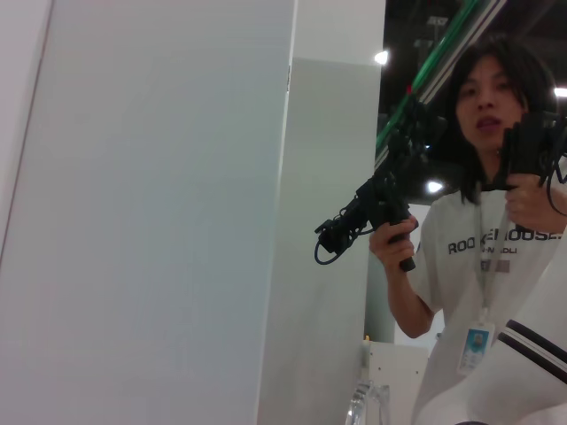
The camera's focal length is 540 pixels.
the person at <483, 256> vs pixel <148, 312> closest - Pixel <148, 312>.
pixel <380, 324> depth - 204 cm.
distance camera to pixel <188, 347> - 78 cm.
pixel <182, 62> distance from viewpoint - 85 cm.
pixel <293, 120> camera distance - 192 cm.
